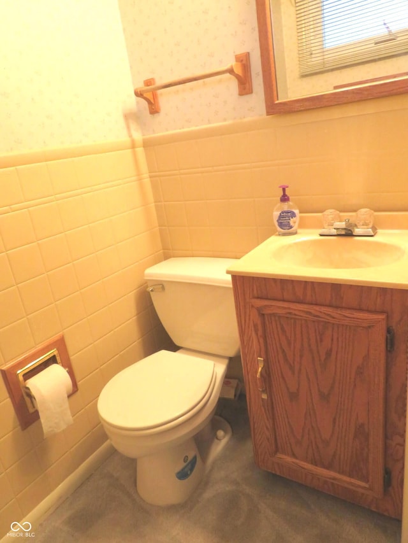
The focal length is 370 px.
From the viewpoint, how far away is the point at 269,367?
3.76 ft

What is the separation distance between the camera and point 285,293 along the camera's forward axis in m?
1.03

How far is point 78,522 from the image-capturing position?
4.30 feet

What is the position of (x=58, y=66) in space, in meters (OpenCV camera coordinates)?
(-0.51, -0.72, 1.29)

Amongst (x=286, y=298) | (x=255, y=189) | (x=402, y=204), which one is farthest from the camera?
(x=255, y=189)

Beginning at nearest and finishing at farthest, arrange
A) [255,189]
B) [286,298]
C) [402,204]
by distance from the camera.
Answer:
[286,298]
[402,204]
[255,189]

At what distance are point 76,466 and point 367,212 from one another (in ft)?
4.73

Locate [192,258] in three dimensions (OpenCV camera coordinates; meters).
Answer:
(-0.05, -0.06, 1.66)

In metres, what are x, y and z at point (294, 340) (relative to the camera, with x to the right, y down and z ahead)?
(0.26, 0.20, 1.06)

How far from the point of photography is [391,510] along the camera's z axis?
108cm

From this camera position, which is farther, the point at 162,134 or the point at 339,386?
the point at 162,134

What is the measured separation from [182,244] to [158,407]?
0.78 m

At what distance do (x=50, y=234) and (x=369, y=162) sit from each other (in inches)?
43.9

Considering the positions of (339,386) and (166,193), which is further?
(166,193)

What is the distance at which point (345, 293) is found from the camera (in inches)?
36.9

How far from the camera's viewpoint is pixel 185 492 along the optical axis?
1337 millimetres

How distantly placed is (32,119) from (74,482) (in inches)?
53.0

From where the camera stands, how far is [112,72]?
1.49m

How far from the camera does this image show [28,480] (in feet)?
4.22

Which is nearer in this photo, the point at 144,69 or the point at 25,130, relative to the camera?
the point at 25,130

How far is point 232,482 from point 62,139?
1402mm

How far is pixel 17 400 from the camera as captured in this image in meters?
1.22

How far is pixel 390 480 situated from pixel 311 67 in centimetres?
129
